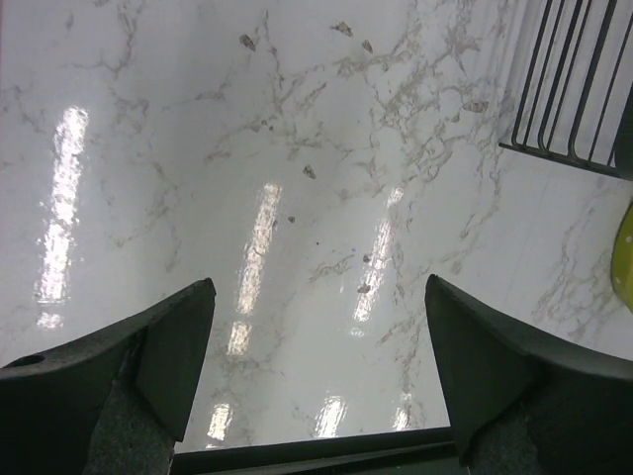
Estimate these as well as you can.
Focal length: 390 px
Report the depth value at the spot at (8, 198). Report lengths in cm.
19.5
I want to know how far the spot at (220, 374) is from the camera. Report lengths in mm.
273
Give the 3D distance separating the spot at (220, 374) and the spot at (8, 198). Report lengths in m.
0.165
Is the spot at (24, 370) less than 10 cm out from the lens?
Yep.
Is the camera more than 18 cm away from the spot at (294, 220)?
Yep.
